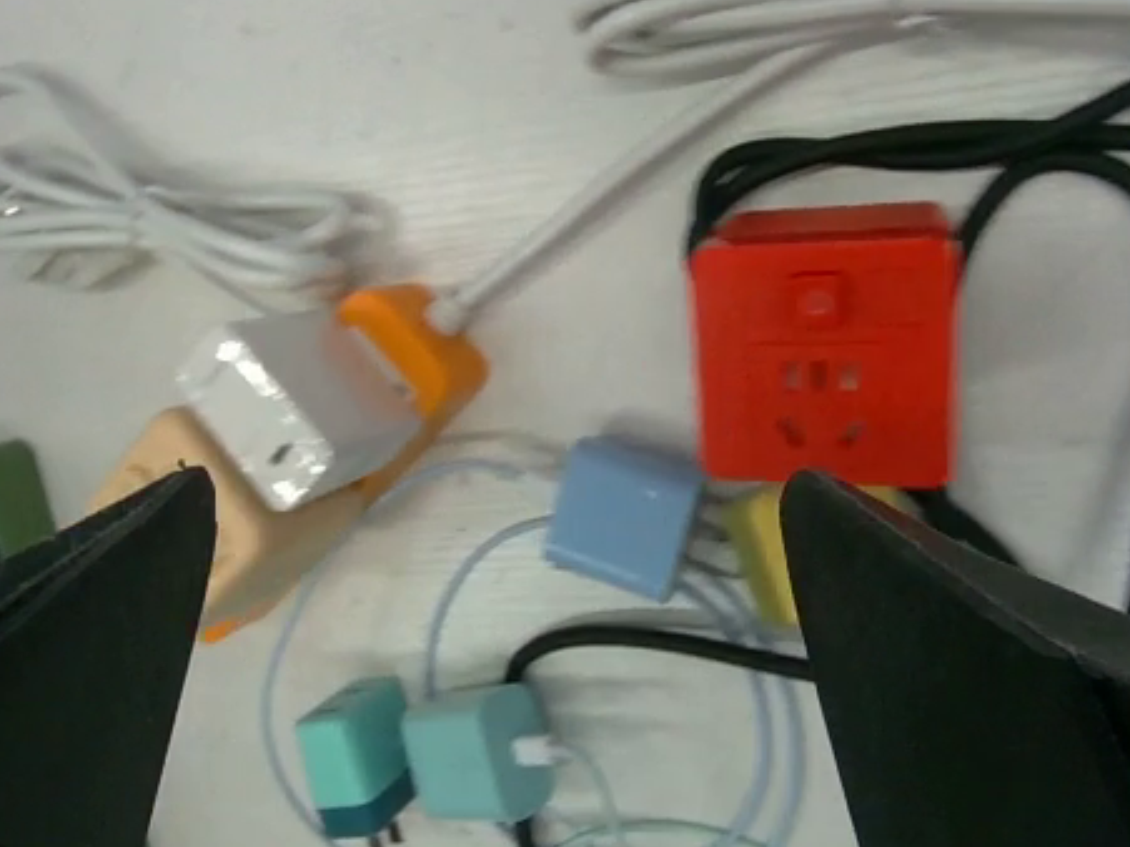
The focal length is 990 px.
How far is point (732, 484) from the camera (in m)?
0.32
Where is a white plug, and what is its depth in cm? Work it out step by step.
Position in the image: (304, 404)
Edges: (241, 324), (361, 475)
Span in the image = sqrt((361 - 241)^2 + (475 - 324)^2) = 193 px
Real span ≈ 5.8 cm
Distance from the camera = focal length * real span / span in the image = 990 * 5.8 / 193 = 29.8 cm
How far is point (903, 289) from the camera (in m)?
0.22
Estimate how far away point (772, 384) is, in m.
0.23
